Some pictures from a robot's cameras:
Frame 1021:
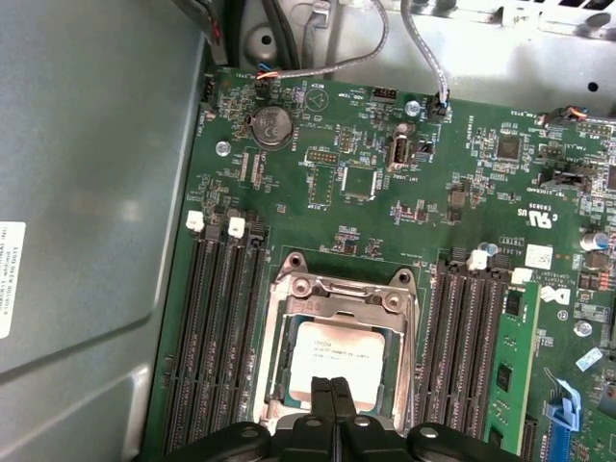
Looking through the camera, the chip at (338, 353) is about 184 mm away.
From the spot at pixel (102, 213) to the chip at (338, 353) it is 120 mm.
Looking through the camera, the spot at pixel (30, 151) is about 96 mm away.
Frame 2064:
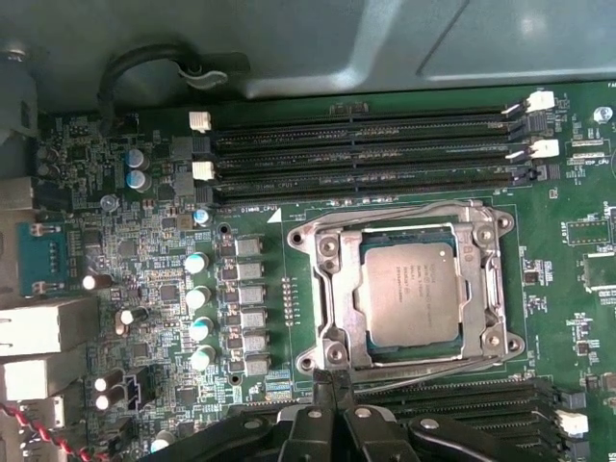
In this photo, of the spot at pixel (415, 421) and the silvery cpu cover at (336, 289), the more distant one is the silvery cpu cover at (336, 289).
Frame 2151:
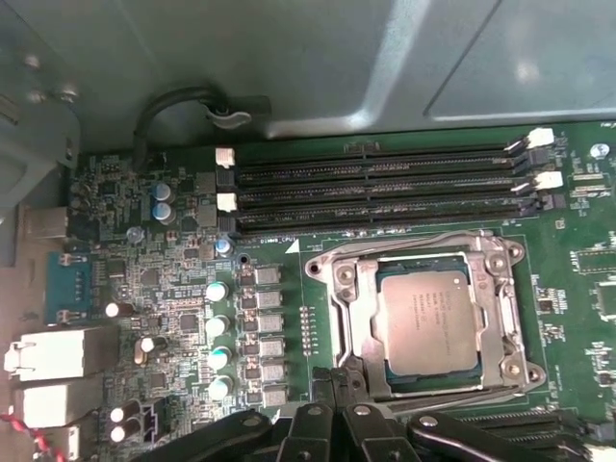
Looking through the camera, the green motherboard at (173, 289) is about 172 mm away.
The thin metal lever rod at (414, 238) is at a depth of 177 mm.
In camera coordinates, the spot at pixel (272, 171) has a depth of 180 mm.
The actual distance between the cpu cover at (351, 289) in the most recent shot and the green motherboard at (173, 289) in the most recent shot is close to 80 mm.
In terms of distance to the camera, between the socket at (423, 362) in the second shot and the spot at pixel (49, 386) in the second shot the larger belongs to the socket at (423, 362) in the second shot.
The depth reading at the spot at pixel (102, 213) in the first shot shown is 132 mm.
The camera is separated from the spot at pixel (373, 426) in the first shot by 109 mm.
